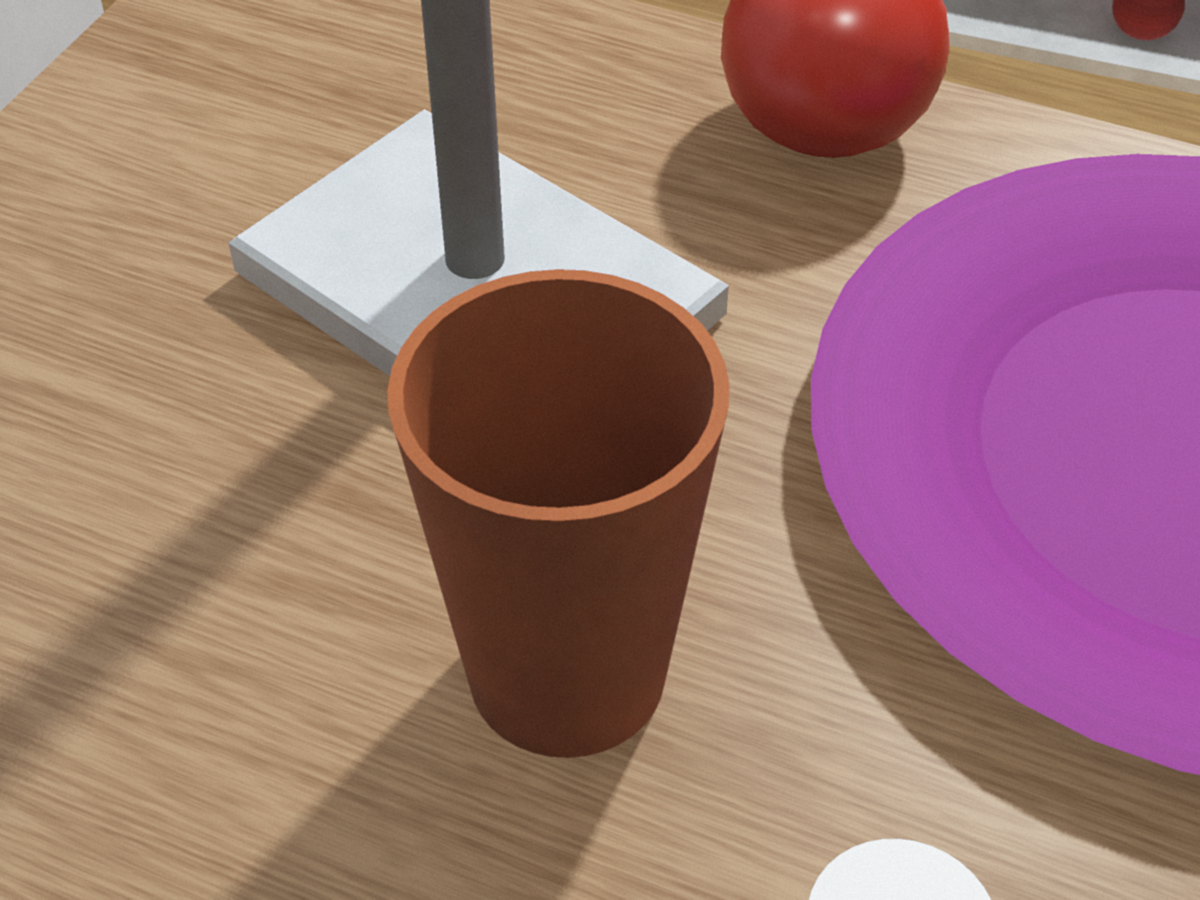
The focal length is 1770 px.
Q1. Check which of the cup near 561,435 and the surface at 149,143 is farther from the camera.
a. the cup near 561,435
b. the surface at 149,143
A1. b

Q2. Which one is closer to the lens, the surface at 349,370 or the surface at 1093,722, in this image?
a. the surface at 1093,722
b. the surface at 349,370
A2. a

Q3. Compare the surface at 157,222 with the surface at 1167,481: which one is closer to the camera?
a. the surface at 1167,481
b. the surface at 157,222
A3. a

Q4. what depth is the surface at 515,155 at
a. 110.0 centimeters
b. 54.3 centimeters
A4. b

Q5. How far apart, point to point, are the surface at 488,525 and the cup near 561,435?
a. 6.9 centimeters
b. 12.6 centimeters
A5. a

